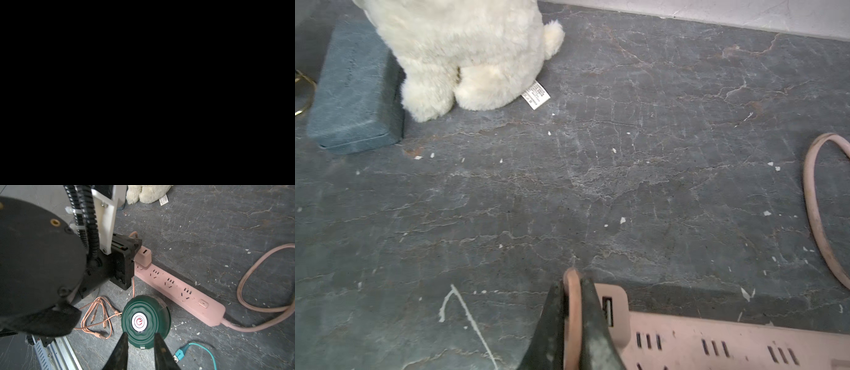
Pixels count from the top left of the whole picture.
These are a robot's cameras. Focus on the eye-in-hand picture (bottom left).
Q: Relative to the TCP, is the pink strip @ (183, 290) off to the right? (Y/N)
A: Y
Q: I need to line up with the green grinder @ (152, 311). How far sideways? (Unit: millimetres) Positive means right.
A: 16
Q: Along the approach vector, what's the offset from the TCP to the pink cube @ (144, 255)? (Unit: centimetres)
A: 16.4
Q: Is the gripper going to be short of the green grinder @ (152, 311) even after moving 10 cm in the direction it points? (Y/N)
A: N
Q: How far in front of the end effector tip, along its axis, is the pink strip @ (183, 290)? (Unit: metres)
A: 0.122
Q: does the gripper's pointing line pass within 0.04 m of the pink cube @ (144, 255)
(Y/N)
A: Y
